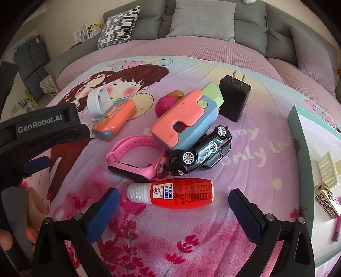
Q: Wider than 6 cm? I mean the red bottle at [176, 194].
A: no
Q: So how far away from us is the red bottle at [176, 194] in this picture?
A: Maybe 10.1 cm.
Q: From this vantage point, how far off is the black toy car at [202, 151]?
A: Somewhere near 10.8 cm.
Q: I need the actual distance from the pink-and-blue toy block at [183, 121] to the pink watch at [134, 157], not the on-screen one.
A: 6.7 cm
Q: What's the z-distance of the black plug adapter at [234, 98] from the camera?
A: Maybe 13.9 cm.
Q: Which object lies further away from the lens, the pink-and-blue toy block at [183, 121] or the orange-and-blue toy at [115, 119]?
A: The orange-and-blue toy.
